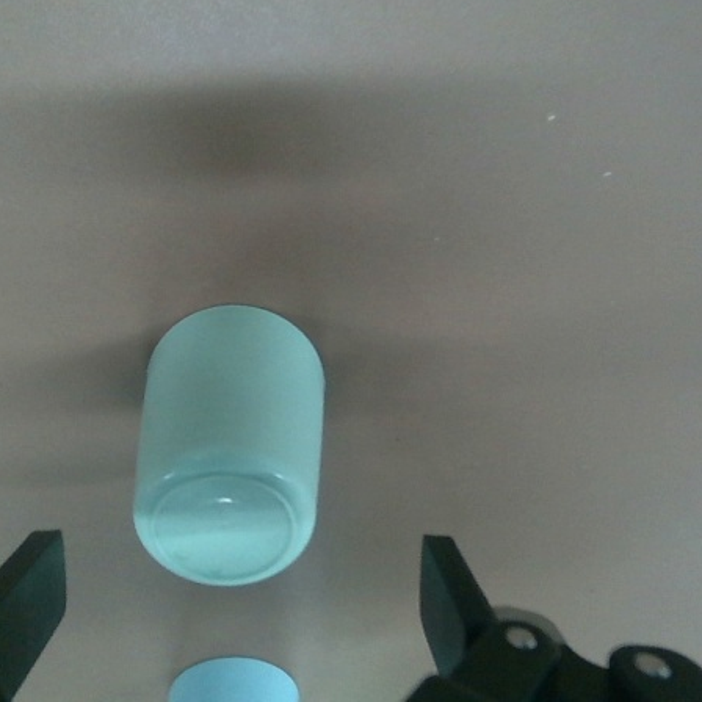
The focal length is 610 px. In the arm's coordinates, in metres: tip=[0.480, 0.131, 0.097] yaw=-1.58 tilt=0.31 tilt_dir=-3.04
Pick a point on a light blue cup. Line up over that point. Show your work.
Light blue cup: at (227, 470)
Where the gripper would land: (249, 498)
Gap right in the image ≈ -0.005 m
Gap up in the image ≈ 0.010 m
Image right, in the arm's axes = (cos(yaw), sin(yaw)) = (cos(-1.58), sin(-1.58)) = (-0.009, -1.000)
Image up, in the arm's axes = (-sin(yaw), cos(yaw)) = (1.000, -0.009)
Move = gap right × image right + gap up × image up = -0.005 × (-0.009, -1.000) + 0.010 × (1.000, -0.009) = (0.010, 0.005) m
Goal = tip + move = (0.480, 0.131) + (0.010, 0.005) = (0.490, 0.136) m
Distance to move = √(0.010² + 0.005²) = 0.011 m
Already lined up (within 0.02 m)? 0.011 < 0.02, so yes
